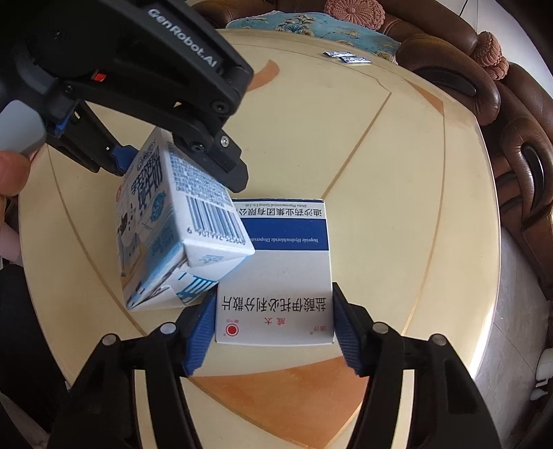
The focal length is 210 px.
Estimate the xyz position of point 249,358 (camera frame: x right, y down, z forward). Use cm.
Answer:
(-1.6, 7.8, 10.6)

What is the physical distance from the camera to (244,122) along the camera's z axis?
0.199 m

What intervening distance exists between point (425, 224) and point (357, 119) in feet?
0.451

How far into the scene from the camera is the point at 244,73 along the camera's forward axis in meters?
0.064

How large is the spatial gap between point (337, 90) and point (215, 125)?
0.247m

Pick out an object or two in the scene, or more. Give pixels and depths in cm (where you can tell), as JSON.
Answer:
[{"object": "round cream table", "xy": [398, 193], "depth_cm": 16.3}, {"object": "flat medicine box", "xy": [276, 276], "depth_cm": 10.6}, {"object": "floral cushion", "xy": [311, 25]}]

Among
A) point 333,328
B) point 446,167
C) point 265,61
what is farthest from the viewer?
point 265,61

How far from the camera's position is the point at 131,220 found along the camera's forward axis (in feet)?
0.307

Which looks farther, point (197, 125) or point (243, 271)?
point (243, 271)

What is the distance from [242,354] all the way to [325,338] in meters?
0.051

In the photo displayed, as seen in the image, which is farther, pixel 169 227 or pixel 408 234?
pixel 408 234

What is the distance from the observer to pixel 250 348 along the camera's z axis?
0.109 meters

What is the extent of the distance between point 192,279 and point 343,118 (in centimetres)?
21.7

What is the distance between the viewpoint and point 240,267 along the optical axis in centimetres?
10.8

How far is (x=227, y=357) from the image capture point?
0.106 meters

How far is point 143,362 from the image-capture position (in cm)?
5.5

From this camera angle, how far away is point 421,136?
0.681 ft

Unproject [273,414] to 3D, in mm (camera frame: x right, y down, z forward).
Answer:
(-1, 113, 89)
